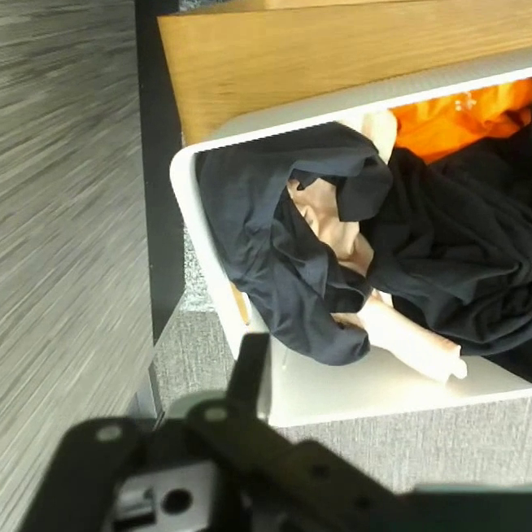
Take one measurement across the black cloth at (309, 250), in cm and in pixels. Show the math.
Physical size ~ 21.0 cm
Endpoints: (283, 133), (336, 364)
Size in the image = sqrt((336 - 283)**2 + (364 - 133)**2) = 237 px
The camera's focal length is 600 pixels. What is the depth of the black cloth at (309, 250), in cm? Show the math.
Depth = focal length * physical size / size in the image = 600 * 21.0 / 237 = 53.2 cm
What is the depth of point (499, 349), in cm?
50.8
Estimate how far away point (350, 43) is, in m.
0.565
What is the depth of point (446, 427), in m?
1.875
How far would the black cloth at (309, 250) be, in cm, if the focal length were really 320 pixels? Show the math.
Depth = focal length * physical size / size in the image = 320 * 21.0 / 237 = 28.4 cm
